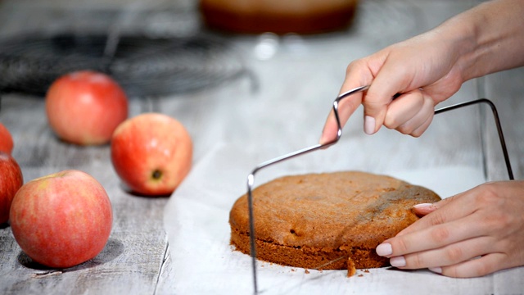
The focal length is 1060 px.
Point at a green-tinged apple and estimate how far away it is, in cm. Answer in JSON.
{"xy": [61, 219], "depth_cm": 84.5}
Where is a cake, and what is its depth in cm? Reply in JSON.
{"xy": [326, 219], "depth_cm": 86.7}
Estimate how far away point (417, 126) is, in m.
0.883
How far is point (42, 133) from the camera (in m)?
1.215
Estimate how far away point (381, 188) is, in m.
0.929
